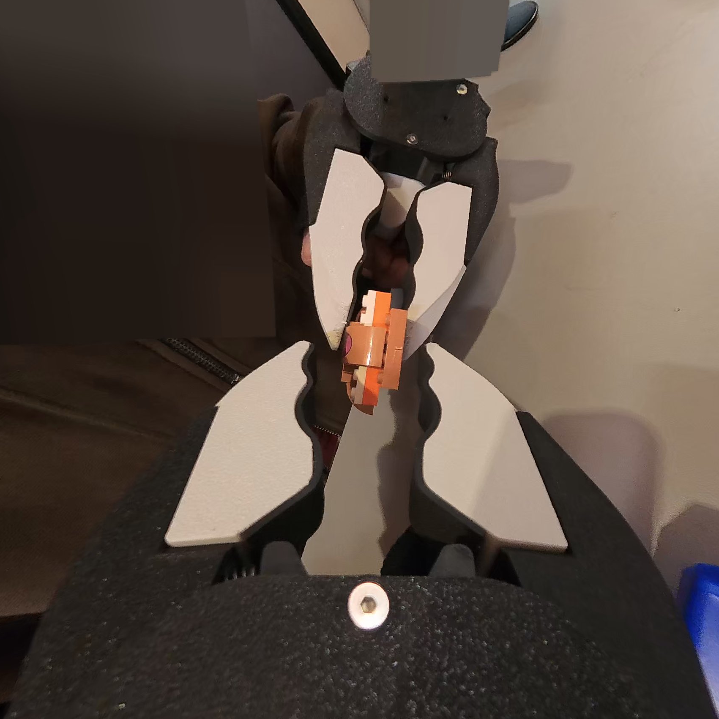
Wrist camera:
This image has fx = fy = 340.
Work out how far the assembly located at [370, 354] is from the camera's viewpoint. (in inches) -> It's 5.4 inches away.
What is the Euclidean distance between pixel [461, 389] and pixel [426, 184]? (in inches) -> Just about 5.0 inches.
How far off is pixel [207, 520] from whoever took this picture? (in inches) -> Approximately 2.5 inches.
